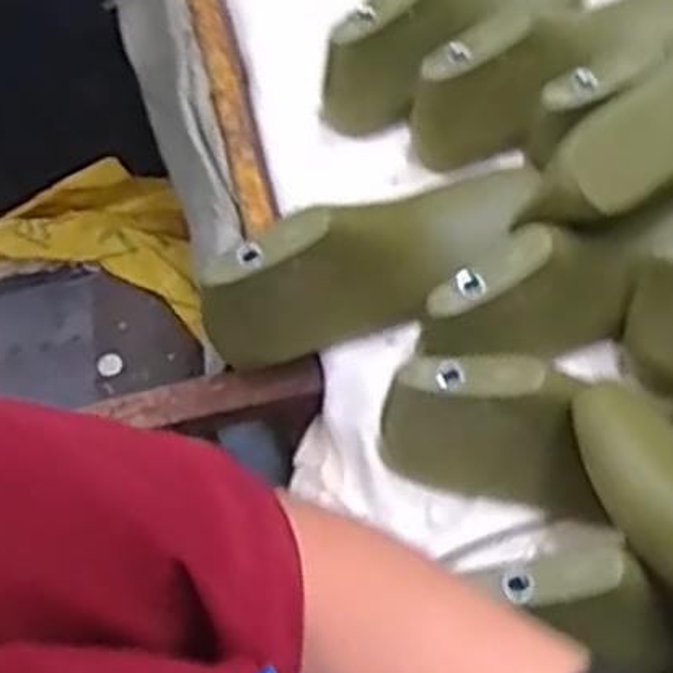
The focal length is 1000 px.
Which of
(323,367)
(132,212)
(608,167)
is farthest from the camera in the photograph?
(132,212)

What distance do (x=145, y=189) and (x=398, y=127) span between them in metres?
0.71

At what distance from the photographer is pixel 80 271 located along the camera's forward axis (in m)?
1.38

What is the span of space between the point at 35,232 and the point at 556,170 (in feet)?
3.11

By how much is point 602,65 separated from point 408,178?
151 mm

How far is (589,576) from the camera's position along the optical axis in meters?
0.49

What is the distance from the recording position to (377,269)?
64.1 centimetres

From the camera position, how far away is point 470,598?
1.109 ft

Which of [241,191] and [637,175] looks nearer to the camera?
[637,175]

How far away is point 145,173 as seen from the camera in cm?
141.7

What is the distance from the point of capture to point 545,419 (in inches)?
21.98

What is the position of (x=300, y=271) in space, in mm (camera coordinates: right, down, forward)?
(-21, -39, 625)

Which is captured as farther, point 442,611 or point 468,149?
point 468,149

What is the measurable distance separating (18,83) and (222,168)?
54.4 centimetres

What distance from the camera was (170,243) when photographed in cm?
138.4

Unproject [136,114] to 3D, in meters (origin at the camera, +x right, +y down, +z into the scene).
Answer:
(-0.246, -0.271, 1.306)

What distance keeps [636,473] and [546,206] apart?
0.19 metres

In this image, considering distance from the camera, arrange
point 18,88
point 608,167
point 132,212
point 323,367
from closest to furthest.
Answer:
point 608,167, point 323,367, point 18,88, point 132,212

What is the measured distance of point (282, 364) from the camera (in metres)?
0.68

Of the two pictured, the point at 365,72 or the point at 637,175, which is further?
the point at 365,72

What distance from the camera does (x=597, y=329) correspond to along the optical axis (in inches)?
25.41

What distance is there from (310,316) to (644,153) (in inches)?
9.05

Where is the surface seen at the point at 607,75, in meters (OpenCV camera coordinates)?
(0.183, -0.174, 0.690)
